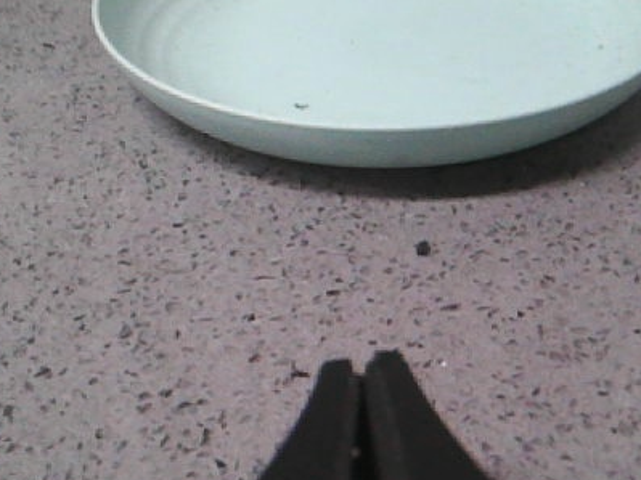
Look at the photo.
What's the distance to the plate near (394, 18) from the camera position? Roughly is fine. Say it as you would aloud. thirty centimetres
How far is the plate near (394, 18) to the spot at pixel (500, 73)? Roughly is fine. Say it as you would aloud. six centimetres
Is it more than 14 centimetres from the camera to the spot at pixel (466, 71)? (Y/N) Y
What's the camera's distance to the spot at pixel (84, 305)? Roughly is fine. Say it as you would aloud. nineteen centimetres
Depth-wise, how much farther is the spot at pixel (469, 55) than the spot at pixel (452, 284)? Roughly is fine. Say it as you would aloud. eight centimetres
